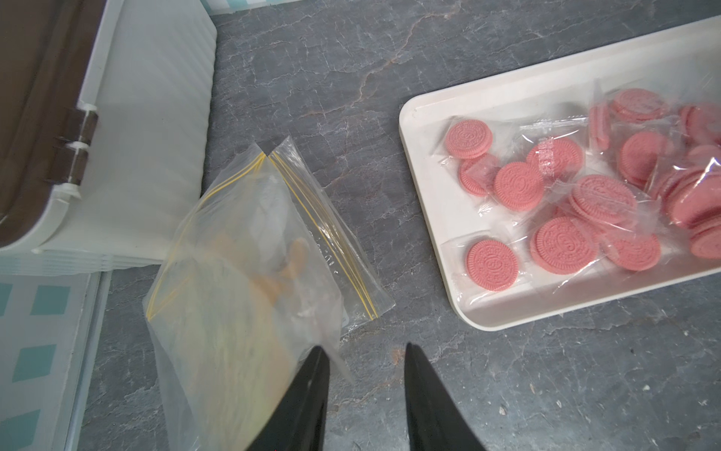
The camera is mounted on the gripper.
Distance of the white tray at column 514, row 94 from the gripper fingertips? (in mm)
305 millimeters
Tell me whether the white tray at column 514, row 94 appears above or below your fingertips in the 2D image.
above
